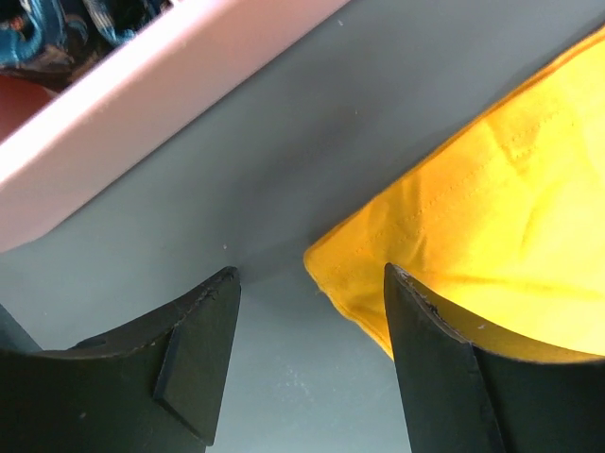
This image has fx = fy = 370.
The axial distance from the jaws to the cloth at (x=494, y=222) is 0.6 inches.
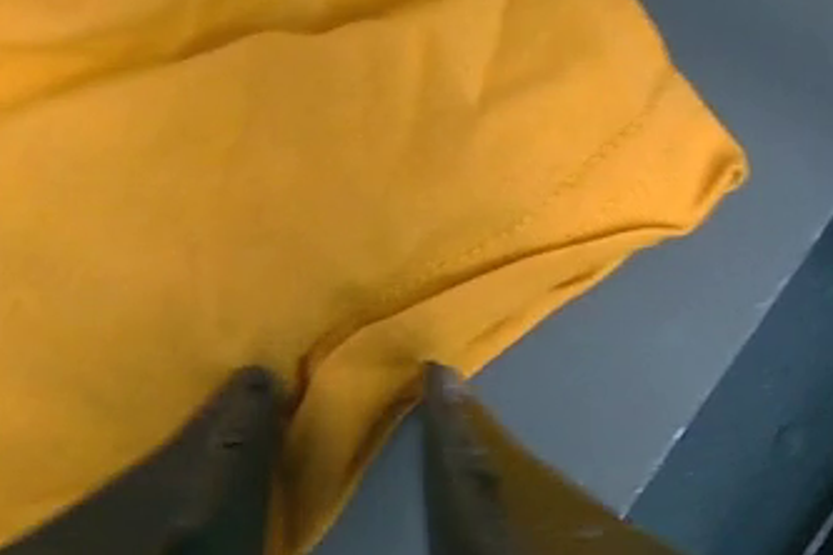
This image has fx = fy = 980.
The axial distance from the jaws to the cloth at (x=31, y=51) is 1.3 inches.
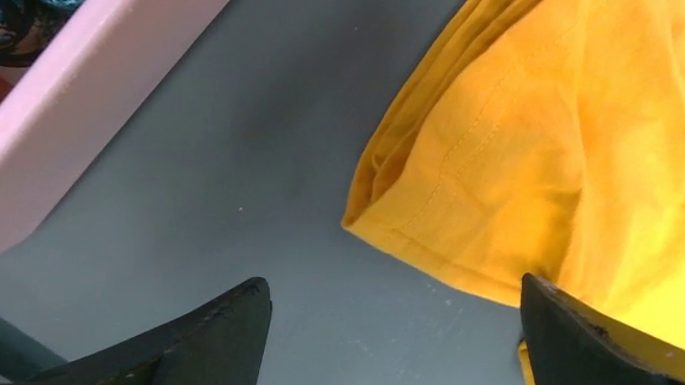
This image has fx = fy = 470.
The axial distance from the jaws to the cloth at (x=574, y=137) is 1.8 inches.
